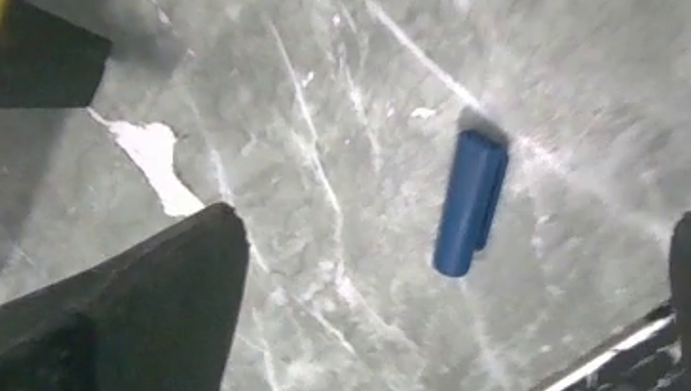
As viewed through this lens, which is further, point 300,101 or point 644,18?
point 300,101

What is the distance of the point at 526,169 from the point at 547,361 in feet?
0.210

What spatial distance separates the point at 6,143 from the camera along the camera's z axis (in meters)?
0.247

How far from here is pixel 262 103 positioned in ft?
0.740

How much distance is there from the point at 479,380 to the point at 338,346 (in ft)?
0.145

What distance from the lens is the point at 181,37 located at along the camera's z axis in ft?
0.727

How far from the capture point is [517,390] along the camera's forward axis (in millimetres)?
253

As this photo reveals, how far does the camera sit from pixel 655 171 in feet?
0.694

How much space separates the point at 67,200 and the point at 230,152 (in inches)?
2.04

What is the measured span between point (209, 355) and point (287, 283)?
10.8 centimetres

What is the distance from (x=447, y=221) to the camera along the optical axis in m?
0.224

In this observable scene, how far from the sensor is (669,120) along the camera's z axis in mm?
205

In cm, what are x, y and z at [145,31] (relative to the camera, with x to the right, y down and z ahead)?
(-5.1, -4.3, 22.3)

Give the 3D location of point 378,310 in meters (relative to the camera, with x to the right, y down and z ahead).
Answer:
(0.011, 0.034, 0.249)

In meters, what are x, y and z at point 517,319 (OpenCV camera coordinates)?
(0.051, 0.037, 0.241)

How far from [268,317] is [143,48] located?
0.287ft

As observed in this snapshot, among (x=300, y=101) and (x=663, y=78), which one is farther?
(x=300, y=101)

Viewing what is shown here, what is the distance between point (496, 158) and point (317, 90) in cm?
5.1

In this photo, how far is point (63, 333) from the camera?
3.81 inches

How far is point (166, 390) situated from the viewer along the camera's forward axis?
12.5 centimetres
